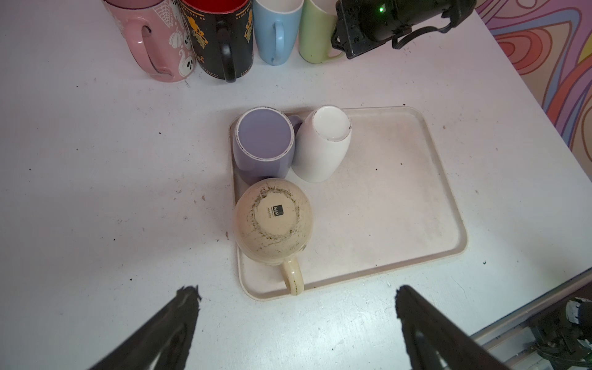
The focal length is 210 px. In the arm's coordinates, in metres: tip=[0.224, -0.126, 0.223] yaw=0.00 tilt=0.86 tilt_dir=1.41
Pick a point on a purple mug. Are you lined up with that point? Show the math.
Purple mug: pixel (264, 133)
Going straight down, the gripper lands at: (268, 279)
Offset right in the picture ≈ -0.018 m
Offset up in the picture ≈ 0.162 m
Picture right, in the arm's axes = (cos(yaw), sin(yaw)) = (cos(0.00), sin(0.00)) = (1.000, 0.000)
Picture up, in the arm's axes = (-sin(yaw), cos(yaw)) = (0.000, 1.000)
Move = offset right · picture right + offset up · picture up = -0.018 · (1.000, 0.000) + 0.162 · (0.000, 1.000) = (-0.018, 0.162) m
Target = tip + move = (0.224, -0.126) + (-0.018, 0.162) = (0.206, 0.036) m
Distance to move = √((-0.018)² + 0.162²) = 0.163 m
Lined up (within 0.02 m)? 0.163 ≥ 0.02, so no
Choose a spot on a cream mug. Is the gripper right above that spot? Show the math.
Cream mug: pixel (272, 222)
Going straight down, the gripper lands at: (268, 279)
Offset right in the picture ≈ -0.004 m
Offset up in the picture ≈ 0.057 m
Picture right, in the arm's axes = (cos(yaw), sin(yaw)) = (cos(0.00), sin(0.00)) = (1.000, 0.000)
Picture up, in the arm's axes = (-sin(yaw), cos(yaw)) = (0.000, 1.000)
Move = offset right · picture right + offset up · picture up = -0.004 · (1.000, 0.000) + 0.057 · (0.000, 1.000) = (-0.004, 0.057) m
Target = tip + move = (0.224, -0.126) + (-0.004, 0.057) = (0.220, -0.069) m
Distance to move = √((-0.004)² + 0.057²) = 0.057 m
Lined up (within 0.02 m)? 0.057 ≥ 0.02, so no
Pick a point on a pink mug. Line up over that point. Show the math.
Pink mug: pixel (149, 21)
Going straight down, the gripper lands at: (268, 279)
Offset right in the picture ≈ -0.169 m
Offset up in the picture ≈ 0.287 m
Picture right, in the arm's axes = (cos(yaw), sin(yaw)) = (cos(0.00), sin(0.00)) = (1.000, 0.000)
Picture up, in the arm's axes = (-sin(yaw), cos(yaw)) = (0.000, 1.000)
Move = offset right · picture right + offset up · picture up = -0.169 · (1.000, 0.000) + 0.287 · (0.000, 1.000) = (-0.169, 0.287) m
Target = tip + move = (0.224, -0.126) + (-0.169, 0.287) = (0.055, 0.161) m
Distance to move = √((-0.169)² + 0.287²) = 0.333 m
Already lined up (within 0.02 m)? 0.333 ≥ 0.02, so no
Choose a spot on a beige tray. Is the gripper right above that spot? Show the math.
Beige tray: pixel (389, 222)
Going straight down, the gripper lands at: (268, 279)
Offset right in the picture ≈ 0.197 m
Offset up in the picture ≈ 0.079 m
Picture right, in the arm's axes = (cos(yaw), sin(yaw)) = (cos(0.00), sin(0.00)) = (1.000, 0.000)
Picture up, in the arm's axes = (-sin(yaw), cos(yaw)) = (0.000, 1.000)
Move = offset right · picture right + offset up · picture up = 0.197 · (1.000, 0.000) + 0.079 · (0.000, 1.000) = (0.197, 0.079) m
Target = tip + move = (0.224, -0.126) + (0.197, 0.079) = (0.421, -0.047) m
Distance to move = √(0.197² + 0.079²) = 0.212 m
Lined up (within 0.02 m)? 0.212 ≥ 0.02, so no
